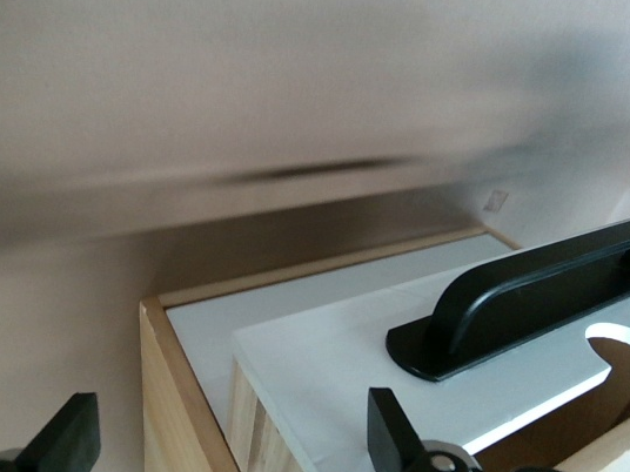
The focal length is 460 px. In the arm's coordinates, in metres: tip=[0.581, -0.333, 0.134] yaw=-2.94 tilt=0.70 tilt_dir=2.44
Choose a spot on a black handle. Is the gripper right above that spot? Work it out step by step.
Black handle: at (520, 304)
Spot straight below the gripper: (133, 209)
Gap right in the image ~ 0.148 m
Gap up in the image ~ -0.016 m
Image right, in the arm's axes = (cos(yaw), sin(yaw)) = (cos(-2.94), sin(-2.94)) = (-0.980, -0.200)
Image up, in the arm's axes = (-sin(yaw), cos(yaw)) = (0.200, -0.980)
Move = gap right * image right + gap up * image up = 0.148 * (-0.980, -0.200) + (-0.016) * (0.200, -0.980) = (-0.148, -0.014) m
New position = tip + move = (0.581, -0.333) + (-0.148, -0.014) = (0.433, -0.347) m
Length of the move = sqrt((-0.148)**2 + (-0.014)**2) = 0.149 m
Lined up (within 0.02 m)? 0.149 >= 0.02, so no
